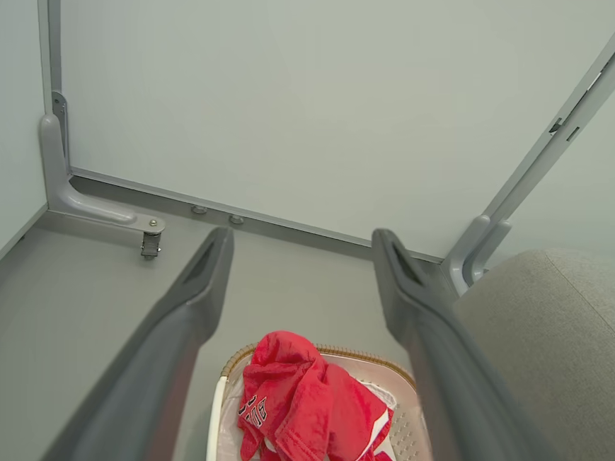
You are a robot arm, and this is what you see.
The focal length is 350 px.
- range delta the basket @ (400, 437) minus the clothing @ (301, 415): 179 mm
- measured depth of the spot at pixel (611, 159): 819 mm
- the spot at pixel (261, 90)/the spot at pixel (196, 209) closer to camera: the spot at pixel (261, 90)
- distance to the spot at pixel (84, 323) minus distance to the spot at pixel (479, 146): -214 mm
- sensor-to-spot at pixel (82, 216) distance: 663 mm
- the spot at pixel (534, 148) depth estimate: 796 mm
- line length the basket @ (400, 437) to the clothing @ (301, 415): 268 mm
